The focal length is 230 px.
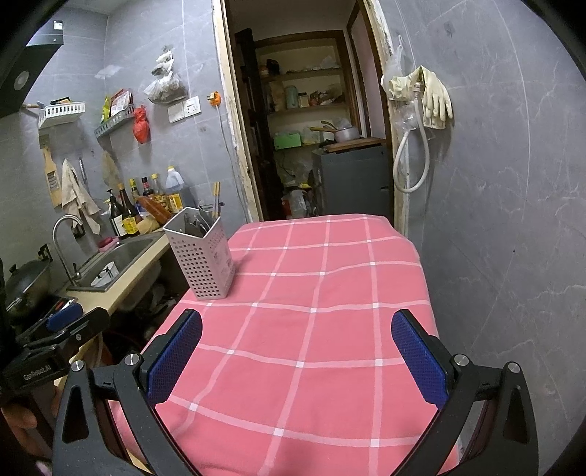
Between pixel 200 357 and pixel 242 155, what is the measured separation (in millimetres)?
865

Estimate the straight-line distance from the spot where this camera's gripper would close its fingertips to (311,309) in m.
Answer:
0.244

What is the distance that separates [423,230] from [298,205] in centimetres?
113.2

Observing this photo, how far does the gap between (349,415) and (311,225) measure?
498 millimetres

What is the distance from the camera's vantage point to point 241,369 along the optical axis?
26.7 cm

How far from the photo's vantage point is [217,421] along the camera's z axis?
191mm

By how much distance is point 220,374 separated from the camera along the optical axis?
259 mm

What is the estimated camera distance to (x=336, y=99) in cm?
181.2

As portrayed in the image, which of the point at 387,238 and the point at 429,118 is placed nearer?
the point at 387,238

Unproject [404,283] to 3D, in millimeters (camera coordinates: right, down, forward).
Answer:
(191, 64, 360)

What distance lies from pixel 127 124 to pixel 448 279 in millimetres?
1721

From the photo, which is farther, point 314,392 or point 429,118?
point 429,118

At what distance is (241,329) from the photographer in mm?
339

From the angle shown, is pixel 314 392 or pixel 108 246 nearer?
pixel 314 392

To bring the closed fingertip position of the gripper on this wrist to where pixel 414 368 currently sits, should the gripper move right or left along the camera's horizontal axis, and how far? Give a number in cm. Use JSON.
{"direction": "right", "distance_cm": 5.2}

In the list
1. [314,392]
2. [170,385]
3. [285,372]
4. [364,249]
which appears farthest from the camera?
[364,249]

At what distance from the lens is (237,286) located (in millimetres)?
456

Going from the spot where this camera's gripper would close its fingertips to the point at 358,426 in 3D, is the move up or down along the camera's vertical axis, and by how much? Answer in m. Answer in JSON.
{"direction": "down", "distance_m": 0.155}

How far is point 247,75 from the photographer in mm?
1360

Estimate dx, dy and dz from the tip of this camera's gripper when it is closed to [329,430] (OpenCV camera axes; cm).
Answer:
(3.6, 15.8, 5.1)

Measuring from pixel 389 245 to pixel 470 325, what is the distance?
53.4 centimetres

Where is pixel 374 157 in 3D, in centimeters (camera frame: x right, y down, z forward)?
(48.5, -53.8, 123.2)

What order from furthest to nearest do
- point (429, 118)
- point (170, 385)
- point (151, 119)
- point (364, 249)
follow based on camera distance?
point (151, 119) > point (429, 118) > point (364, 249) > point (170, 385)

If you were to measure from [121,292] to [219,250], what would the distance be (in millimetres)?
348

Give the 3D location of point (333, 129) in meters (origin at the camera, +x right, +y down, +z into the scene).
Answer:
(0.287, -0.859, 1.479)

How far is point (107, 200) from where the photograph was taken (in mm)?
842

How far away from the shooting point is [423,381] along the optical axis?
69 mm
